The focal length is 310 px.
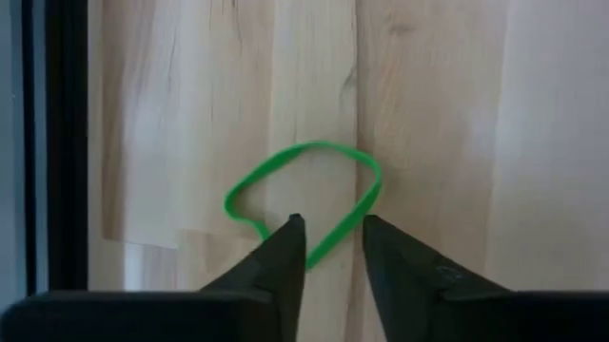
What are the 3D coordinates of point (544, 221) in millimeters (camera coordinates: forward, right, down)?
(109, 85, 17)

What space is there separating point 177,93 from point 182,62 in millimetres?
14

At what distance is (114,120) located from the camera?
0.482 ft

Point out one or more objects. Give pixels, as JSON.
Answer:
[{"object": "green rubber band", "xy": [304, 201]}]

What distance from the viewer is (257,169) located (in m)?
0.131

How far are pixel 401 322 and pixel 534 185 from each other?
0.075 meters

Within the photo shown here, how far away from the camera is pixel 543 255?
0.358 ft

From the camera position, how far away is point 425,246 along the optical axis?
0.260 feet

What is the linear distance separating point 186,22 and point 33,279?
0.453 ft

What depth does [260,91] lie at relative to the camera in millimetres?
130

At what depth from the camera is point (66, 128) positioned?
145 millimetres

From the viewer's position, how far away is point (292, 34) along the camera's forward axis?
0.412 ft

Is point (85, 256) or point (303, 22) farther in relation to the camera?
point (85, 256)

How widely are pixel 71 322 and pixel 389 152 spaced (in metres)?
0.106

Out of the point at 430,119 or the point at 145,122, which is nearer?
the point at 430,119

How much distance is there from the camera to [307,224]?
0.420 feet

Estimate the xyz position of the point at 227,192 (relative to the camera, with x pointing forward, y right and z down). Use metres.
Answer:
(0.135, -0.035, 0.008)

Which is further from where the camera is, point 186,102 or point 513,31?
point 186,102
